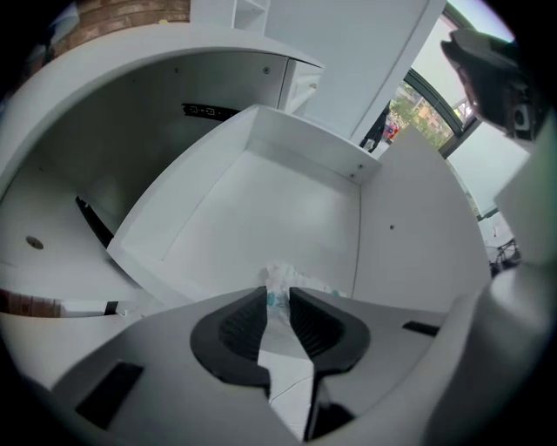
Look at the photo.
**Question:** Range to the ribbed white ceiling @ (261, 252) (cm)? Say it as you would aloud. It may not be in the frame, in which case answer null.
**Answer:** null

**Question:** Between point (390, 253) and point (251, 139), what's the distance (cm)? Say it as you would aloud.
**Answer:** Thirty-three centimetres.

